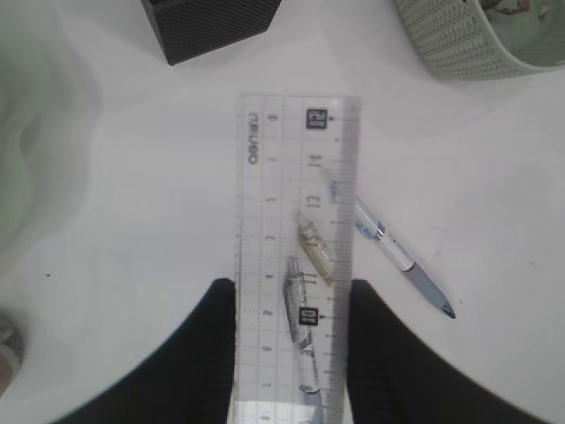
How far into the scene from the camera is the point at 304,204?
10.6 centimetres

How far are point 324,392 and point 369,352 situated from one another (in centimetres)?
3.3

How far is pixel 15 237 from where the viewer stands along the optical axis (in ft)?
0.90

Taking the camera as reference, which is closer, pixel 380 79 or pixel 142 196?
pixel 142 196

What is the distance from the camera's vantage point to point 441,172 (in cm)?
32.8

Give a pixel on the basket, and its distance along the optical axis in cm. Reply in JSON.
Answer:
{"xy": [459, 44], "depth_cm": 25.7}

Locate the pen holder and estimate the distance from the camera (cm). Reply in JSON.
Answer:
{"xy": [216, 26], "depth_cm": 23.5}

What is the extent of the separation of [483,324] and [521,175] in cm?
12.0

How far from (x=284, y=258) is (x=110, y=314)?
0.22 m

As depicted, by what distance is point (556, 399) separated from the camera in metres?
0.36

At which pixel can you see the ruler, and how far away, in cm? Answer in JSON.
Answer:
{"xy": [296, 222], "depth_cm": 10.7}

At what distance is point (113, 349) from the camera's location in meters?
0.29

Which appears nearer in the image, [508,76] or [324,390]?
[324,390]

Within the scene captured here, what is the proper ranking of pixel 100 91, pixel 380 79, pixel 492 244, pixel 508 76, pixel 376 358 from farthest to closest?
pixel 492 244, pixel 380 79, pixel 100 91, pixel 508 76, pixel 376 358

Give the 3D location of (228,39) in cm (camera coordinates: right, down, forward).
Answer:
(-3.5, -10.0, 27.6)

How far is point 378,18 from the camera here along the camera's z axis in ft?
1.02

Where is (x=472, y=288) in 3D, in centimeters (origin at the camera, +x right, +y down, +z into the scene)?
(14.7, 7.0, 33.9)

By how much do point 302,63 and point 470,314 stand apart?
22.9 centimetres

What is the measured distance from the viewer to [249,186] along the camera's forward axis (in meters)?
0.11

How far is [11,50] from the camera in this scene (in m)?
0.26
